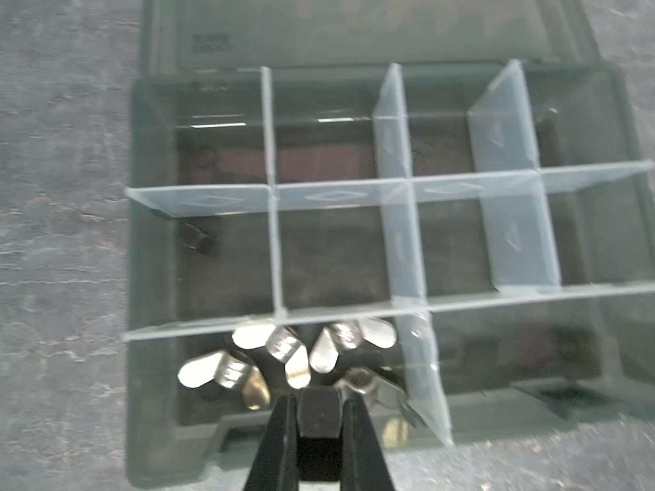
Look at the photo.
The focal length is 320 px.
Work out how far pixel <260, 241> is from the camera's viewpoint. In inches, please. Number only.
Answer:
8.4
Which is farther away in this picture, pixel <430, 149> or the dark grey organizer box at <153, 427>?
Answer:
pixel <430, 149>
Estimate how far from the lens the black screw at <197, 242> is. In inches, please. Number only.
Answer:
8.1
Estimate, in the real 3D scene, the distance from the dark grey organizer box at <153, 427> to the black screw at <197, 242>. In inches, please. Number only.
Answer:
3.9
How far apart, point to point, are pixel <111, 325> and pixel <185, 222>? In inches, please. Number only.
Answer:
3.0
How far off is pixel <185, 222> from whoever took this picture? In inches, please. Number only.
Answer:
8.2
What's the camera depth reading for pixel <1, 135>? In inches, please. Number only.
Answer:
8.2
